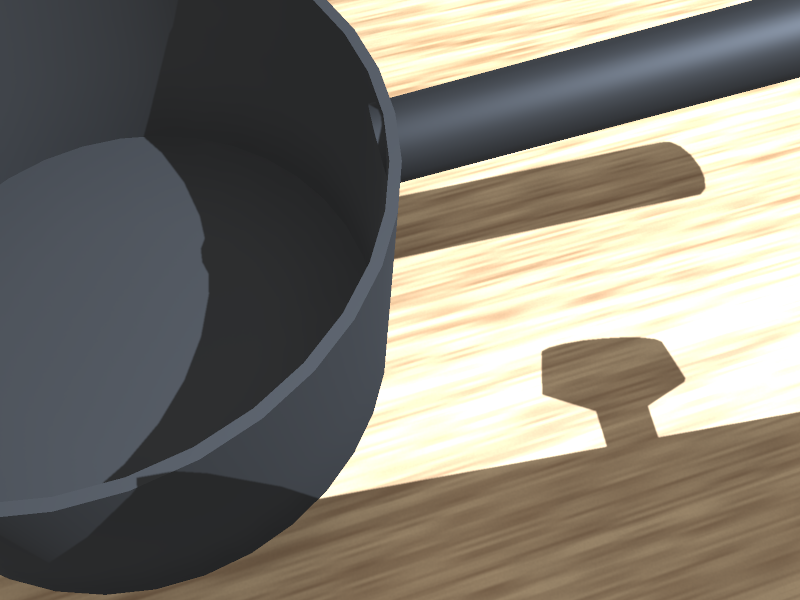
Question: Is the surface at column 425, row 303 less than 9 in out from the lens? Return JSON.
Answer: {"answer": false}

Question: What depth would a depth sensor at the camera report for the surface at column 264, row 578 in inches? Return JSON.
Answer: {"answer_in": 10.4}

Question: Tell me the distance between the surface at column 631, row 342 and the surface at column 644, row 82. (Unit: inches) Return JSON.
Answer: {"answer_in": 4.2}

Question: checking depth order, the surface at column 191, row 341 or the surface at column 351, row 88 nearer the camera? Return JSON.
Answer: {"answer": "surface at column 351, row 88"}

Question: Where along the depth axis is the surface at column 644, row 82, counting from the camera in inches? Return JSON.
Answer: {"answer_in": 8.7}

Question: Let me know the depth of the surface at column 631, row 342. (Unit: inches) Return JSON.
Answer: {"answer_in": 11.9}

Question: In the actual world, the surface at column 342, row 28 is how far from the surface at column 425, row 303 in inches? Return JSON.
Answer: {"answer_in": 4.1}

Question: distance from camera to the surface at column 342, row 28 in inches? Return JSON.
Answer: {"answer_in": 9.4}

